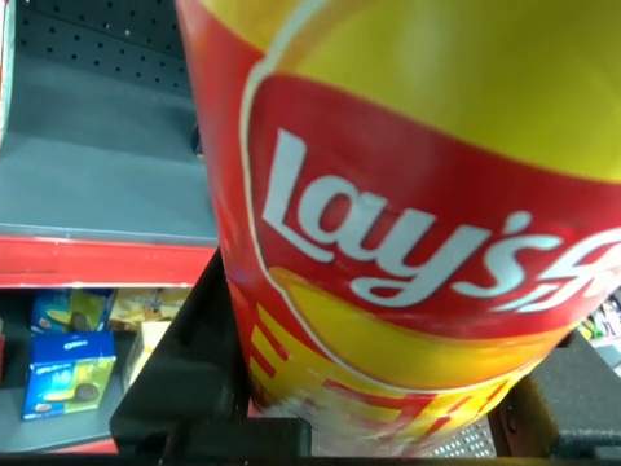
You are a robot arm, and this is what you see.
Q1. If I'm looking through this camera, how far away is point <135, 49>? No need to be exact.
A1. 0.52 m.

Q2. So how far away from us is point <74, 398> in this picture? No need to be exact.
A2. 0.58 m.

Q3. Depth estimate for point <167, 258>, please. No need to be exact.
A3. 0.38 m.

